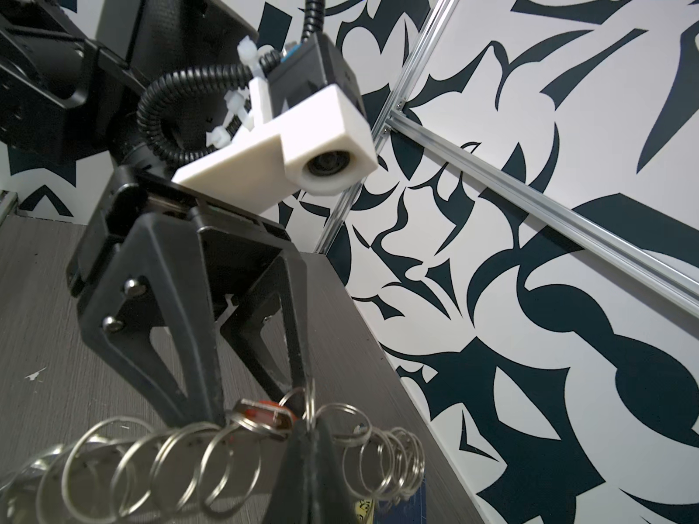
**The spot at pixel column 571, row 243 is how far from the camera? Use centimetres.**
It's 49.2 centimeters away.

**The spot at pixel column 203, row 302 is how far from the camera? Use centimetres.**
It's 10.3 centimeters away.

**The spot at pixel column 101, row 97 is how far from the camera? Use centimetres.**
It's 15.3 centimeters away.

**The spot at pixel column 331, row 452 is how far from the camera? Use centimetres.**
It's 7.6 centimeters away.

**The spot at pixel column 462, row 17 is how far from the camera? Use centimetres.**
It's 65.8 centimeters away.

**The spot at pixel column 2, row 419 is how far from the camera? Use centimetres.**
It's 27.0 centimeters away.

**Estimate the distance between the camera and the spot at pixel column 552, row 185. Use centimetres.**
Approximately 51.5 centimeters.

**Could you tell me how far apart the spot at pixel column 203, row 302 and the spot at pixel column 101, row 97 really are? Use centimetres.**
Looks like 14.6 centimeters.

